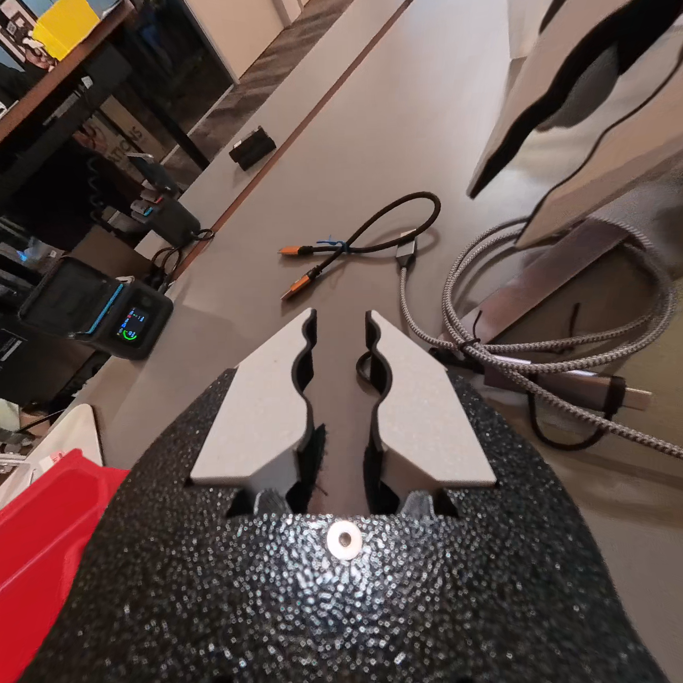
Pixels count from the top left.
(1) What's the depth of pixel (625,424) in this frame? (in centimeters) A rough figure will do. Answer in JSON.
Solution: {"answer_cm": 12}
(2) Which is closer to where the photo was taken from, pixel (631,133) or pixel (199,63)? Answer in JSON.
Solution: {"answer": "pixel (631,133)"}
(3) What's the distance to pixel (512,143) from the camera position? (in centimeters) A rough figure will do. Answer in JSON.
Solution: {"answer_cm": 14}
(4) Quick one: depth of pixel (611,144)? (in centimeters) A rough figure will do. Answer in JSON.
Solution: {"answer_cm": 11}
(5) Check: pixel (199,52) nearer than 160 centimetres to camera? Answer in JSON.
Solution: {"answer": false}
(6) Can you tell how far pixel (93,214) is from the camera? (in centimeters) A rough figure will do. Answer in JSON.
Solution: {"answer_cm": 120}
